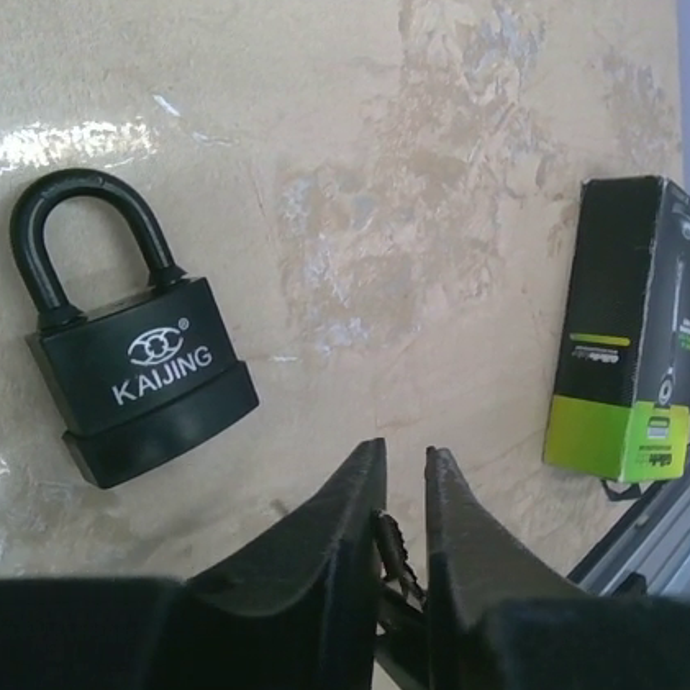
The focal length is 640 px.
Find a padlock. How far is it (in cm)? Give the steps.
Location: (146, 379)
Endpoints: (48, 174), (179, 454)
Size in the image = sqrt((179 - 48)^2 + (454 - 174)^2) = 309 px
Physical size ≈ 8.8 cm
Distance = focal length * physical size / size in the image = 640 * 8.8 / 309 = 18.2 cm
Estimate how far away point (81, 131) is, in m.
0.192
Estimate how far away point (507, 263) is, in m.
0.357
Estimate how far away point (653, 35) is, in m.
0.460
